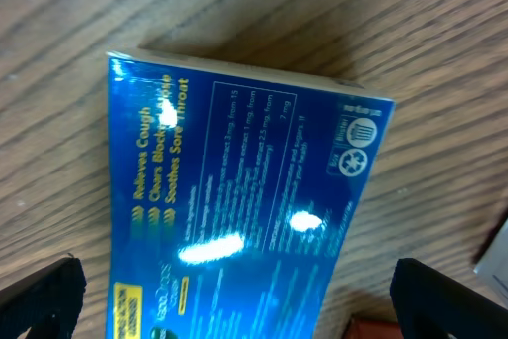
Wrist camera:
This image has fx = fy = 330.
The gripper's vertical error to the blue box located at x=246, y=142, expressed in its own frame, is 4 centimetres up.
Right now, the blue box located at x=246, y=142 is 4 centimetres from the gripper tips.
